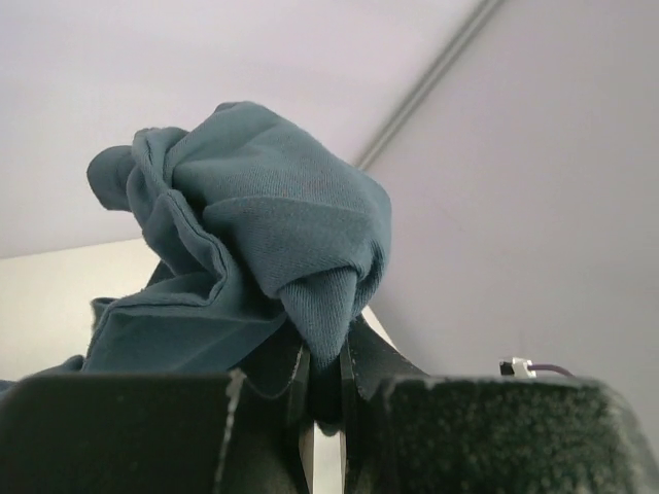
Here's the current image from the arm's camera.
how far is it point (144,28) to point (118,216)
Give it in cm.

34.3cm

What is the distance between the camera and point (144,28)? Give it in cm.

44.7cm

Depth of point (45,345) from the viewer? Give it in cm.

58.1cm

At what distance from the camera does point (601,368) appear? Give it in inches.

28.4in

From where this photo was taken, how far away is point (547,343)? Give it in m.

0.781m

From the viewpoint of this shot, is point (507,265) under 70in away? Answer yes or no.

yes

